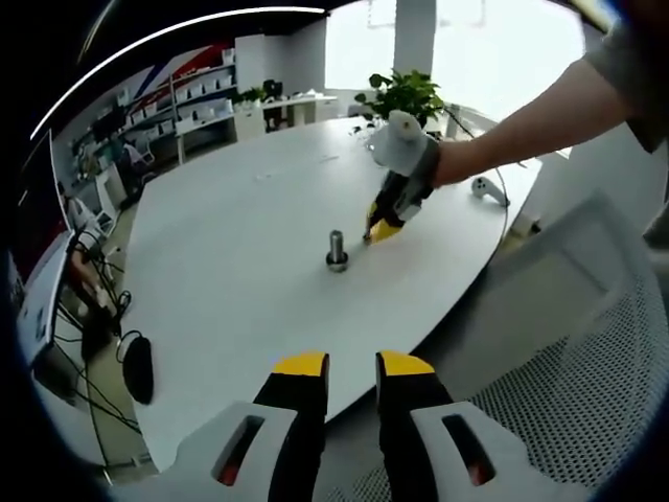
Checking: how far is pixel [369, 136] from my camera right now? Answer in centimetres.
95.7 centimetres
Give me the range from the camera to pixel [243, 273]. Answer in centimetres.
35.3 centimetres
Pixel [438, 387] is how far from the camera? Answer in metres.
0.071 metres
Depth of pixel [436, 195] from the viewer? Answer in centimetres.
55.4 centimetres
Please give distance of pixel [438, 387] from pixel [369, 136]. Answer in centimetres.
108.4 centimetres
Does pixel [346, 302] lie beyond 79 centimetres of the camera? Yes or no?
no
